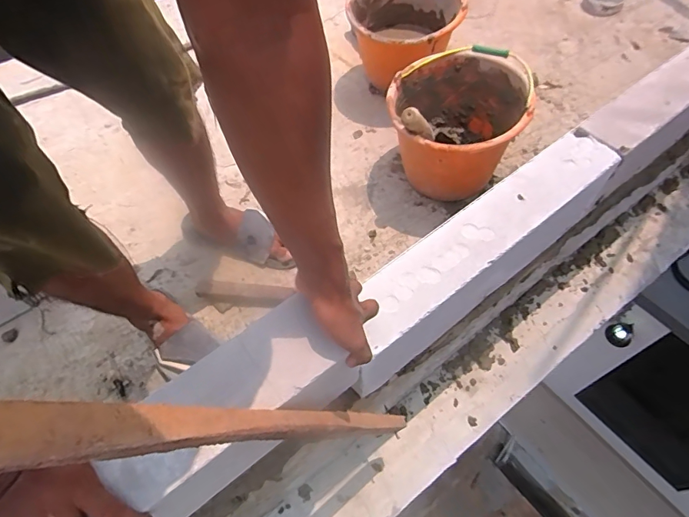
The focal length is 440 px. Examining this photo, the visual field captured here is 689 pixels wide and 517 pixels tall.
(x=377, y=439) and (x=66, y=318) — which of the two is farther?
(x=377, y=439)

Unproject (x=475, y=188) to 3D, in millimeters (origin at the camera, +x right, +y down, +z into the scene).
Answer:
(300, -161, 1014)

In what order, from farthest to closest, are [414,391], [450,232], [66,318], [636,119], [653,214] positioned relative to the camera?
[653,214], [414,391], [66,318], [636,119], [450,232]

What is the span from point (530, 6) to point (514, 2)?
66 mm

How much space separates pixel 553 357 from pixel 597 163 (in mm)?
669

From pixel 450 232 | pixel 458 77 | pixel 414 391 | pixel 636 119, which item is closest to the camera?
pixel 450 232

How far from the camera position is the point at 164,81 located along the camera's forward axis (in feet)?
1.901

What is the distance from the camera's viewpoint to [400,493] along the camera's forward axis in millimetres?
1091

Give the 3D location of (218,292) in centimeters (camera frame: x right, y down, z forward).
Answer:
(-26.2, 7.1, 90.4)

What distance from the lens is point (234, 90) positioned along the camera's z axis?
314 mm

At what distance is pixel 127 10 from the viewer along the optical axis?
0.512 m

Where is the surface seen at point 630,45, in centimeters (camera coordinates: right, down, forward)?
(86.8, -64.9, 135.0)

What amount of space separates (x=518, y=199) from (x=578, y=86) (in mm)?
739

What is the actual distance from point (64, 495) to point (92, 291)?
0.302 meters

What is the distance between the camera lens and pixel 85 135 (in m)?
1.302

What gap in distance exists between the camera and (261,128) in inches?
13.05

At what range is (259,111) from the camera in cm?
32.1

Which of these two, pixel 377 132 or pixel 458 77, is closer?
pixel 458 77

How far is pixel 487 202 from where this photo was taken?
0.769m

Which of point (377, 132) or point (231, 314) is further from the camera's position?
point (377, 132)

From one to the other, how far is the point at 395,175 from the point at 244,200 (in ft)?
1.265

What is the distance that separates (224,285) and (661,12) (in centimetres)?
160.3

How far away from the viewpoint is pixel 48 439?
225 millimetres
